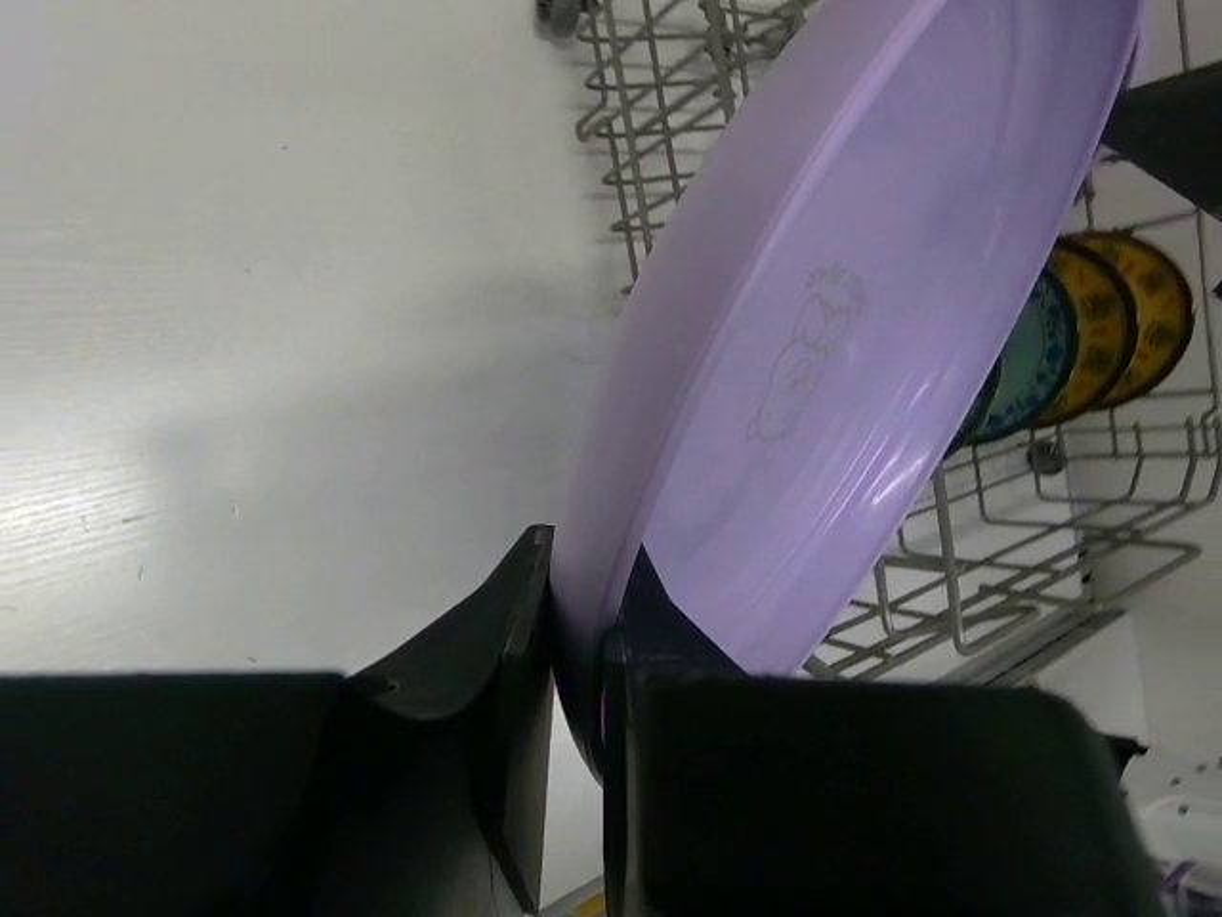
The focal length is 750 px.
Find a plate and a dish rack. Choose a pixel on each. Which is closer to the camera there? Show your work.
Plate: at (1104, 306), depth: about 54.0 cm
Dish rack: at (986, 587), depth: about 69.6 cm
Comparison: 54.0 < 69.6
Closer: plate
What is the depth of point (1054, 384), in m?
0.504
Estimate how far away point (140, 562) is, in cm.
36.4
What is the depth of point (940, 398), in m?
0.230
